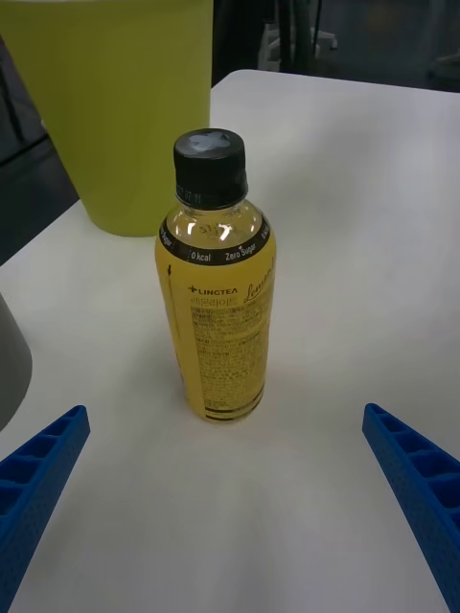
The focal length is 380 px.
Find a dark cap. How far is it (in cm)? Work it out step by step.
Position in the image: (208, 169)
Edges: (207, 128), (213, 208)
Size in the image = sqrt((213 - 207)**2 + (208 - 128)**2) = 80 px
Real size ~ 3.4 cm
Depth = focal length * real size / size in the image = 380 * 3.4 / 80 = 16.1 cm
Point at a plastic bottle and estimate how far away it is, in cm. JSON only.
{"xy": [216, 264], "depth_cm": 16.9}
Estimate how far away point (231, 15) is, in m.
1.18
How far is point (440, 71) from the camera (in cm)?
287.3
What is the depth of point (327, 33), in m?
3.53
